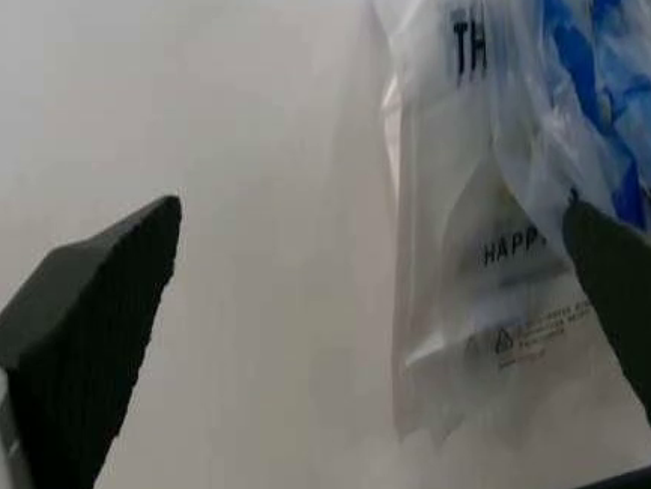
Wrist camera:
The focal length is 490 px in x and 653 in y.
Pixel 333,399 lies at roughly 501mm from the camera.
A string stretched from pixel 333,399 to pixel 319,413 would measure 17mm.
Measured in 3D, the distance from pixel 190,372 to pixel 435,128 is 286mm.
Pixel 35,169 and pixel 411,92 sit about 319mm from each other.
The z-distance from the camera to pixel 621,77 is 388mm.
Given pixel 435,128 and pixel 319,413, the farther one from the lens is pixel 319,413.
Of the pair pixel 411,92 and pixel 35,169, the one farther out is pixel 35,169.
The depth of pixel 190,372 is 477mm.
